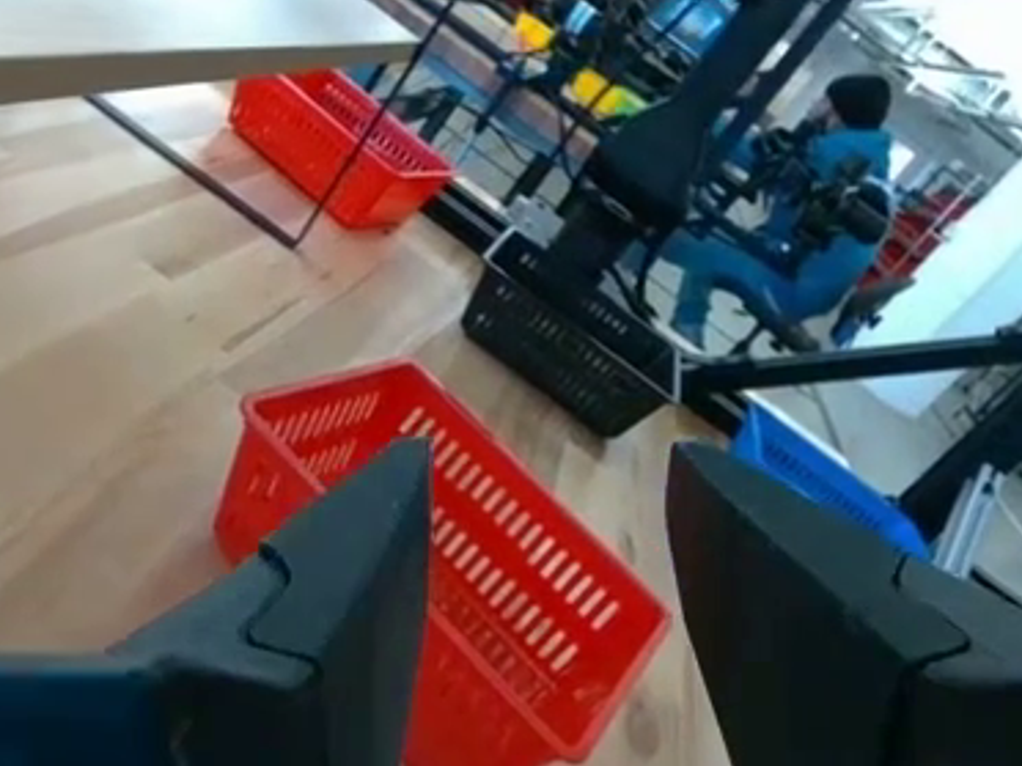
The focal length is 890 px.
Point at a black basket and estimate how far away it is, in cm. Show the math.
Pixel: (561, 333)
Edge pixels: (482, 280), (660, 405)
Size in pixels = sqrt((660 - 482)^2 + (405 - 280)^2) = 218 px
Actual size ≈ 14.6 cm
Distance from the camera = focal length * actual size / size in pixels = 890 * 14.6 / 218 = 59.6 cm
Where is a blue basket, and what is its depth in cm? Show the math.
Pixel: (798, 454)
Edge pixels: (742, 427), (919, 533)
Size in pixels = sqrt((919 - 742)^2 + (533 - 427)^2) = 206 px
Actual size ≈ 15.3 cm
Distance from the camera = focal length * actual size / size in pixels = 890 * 15.3 / 206 = 66.1 cm
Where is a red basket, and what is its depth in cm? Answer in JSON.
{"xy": [548, 621], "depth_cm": 36.6}
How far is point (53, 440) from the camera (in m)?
0.313
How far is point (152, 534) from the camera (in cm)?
30.6
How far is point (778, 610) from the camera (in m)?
0.077
